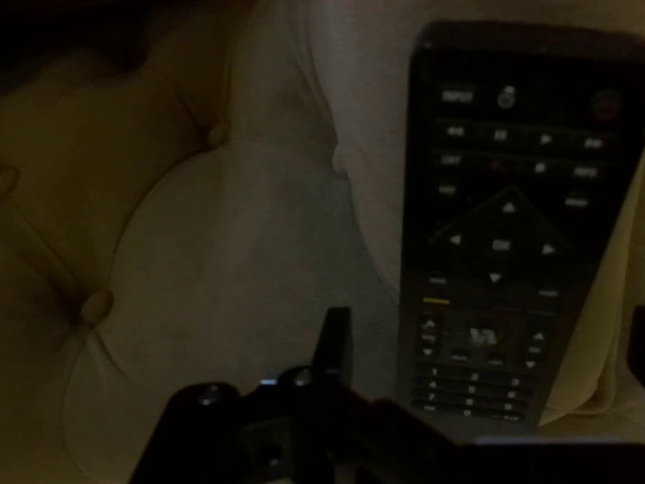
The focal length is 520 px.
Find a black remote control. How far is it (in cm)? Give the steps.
Pixel: (507, 227)
Edge pixels: (403, 225), (610, 238)
Apparent span = √((610 - 403)² + (238 - 225)²) = 207 px
True span ≈ 5.7 cm
Depth = focal length · true span / apparent span = 520 · 5.7 / 207 = 14.3 cm
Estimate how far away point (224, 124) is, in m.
0.343
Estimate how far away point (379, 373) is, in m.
0.228
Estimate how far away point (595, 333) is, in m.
0.224
